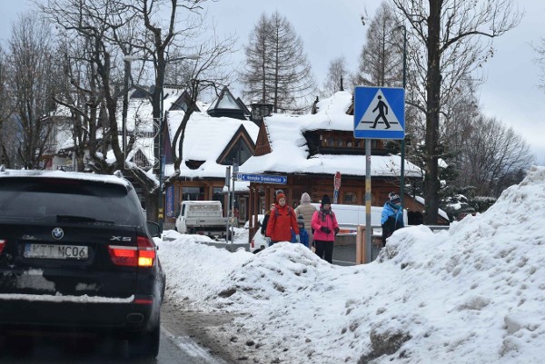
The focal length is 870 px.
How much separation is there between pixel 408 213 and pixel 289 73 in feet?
165

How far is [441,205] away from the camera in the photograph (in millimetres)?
46187

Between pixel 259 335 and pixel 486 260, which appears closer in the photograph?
pixel 486 260

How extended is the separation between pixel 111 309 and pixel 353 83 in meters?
63.4

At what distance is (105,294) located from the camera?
24.8ft

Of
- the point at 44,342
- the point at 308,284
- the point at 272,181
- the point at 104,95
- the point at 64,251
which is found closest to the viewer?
the point at 64,251

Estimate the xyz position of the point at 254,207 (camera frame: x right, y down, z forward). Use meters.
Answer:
(-0.98, 1.41, 48.63)

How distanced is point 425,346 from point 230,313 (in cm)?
565

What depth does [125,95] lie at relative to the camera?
37.0 metres

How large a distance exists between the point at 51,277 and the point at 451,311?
11.1 feet

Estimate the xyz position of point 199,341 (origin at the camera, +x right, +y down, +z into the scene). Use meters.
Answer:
(-0.81, 1.78, 9.81)

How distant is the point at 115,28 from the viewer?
3818 centimetres

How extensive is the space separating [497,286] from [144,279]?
9.97 feet

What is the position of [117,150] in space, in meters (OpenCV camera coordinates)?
(-6.73, -1.39, 38.14)

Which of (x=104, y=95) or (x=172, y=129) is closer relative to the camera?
(x=104, y=95)

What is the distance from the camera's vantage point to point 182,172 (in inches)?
2476

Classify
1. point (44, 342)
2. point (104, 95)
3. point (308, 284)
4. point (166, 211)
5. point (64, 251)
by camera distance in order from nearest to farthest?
1. point (64, 251)
2. point (44, 342)
3. point (308, 284)
4. point (104, 95)
5. point (166, 211)

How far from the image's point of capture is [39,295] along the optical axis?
7438 mm

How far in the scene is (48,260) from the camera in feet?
24.6

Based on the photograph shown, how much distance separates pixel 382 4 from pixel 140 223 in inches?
2329

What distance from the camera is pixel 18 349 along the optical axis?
28.3ft

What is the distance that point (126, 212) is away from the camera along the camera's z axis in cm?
790

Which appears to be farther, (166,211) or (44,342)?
(166,211)
